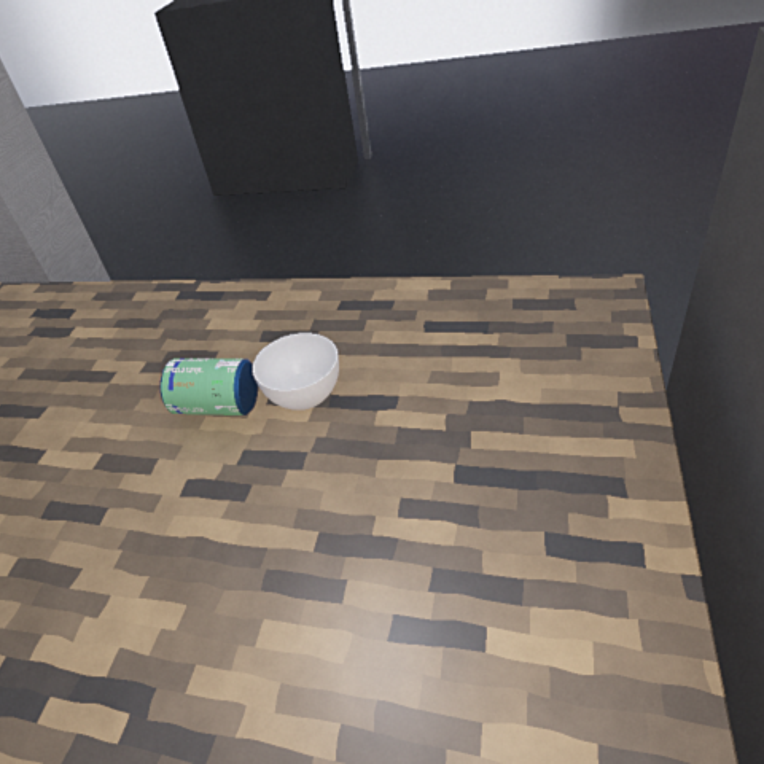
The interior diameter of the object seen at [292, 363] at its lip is 107 mm.
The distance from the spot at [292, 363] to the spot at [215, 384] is 120 mm.
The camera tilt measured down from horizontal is 43 degrees.
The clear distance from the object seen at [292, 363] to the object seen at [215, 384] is 7 mm.
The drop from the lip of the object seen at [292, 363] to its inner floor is 53 mm.
